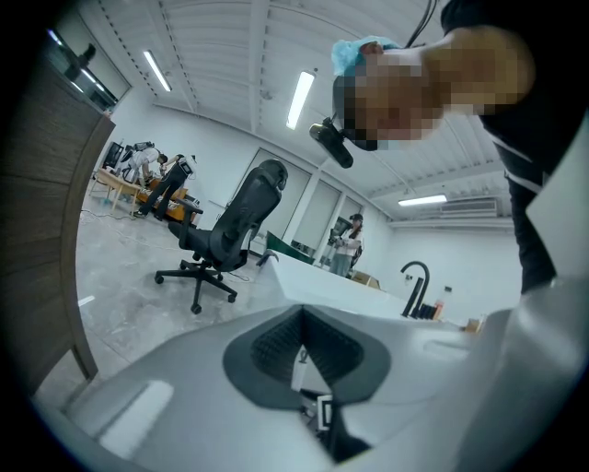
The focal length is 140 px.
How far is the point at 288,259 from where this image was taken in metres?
0.948

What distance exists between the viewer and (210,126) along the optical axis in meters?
2.608

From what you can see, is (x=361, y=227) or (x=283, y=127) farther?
(x=283, y=127)

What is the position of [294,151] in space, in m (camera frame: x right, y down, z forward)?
(-0.048, -2.023, 3.009)

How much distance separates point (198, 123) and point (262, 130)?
1784 millimetres

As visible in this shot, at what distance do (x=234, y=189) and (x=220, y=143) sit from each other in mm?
1264

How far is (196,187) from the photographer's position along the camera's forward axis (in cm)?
268.2

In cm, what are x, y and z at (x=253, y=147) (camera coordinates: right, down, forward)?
(-106.3, -216.2, 297.4)

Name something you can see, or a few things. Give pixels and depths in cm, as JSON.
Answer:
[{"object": "office chair", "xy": [221, 239], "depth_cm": 75.9}]

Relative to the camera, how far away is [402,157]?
1.925 metres

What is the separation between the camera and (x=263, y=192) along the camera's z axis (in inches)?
33.83

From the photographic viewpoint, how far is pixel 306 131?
2410mm

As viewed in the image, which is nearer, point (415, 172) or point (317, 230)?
point (415, 172)

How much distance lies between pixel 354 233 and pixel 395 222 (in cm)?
270.6

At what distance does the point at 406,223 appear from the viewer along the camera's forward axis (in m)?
3.368

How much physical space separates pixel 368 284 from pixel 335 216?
6.247 feet

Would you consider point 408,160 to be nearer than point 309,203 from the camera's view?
Yes

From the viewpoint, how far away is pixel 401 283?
312.7 cm
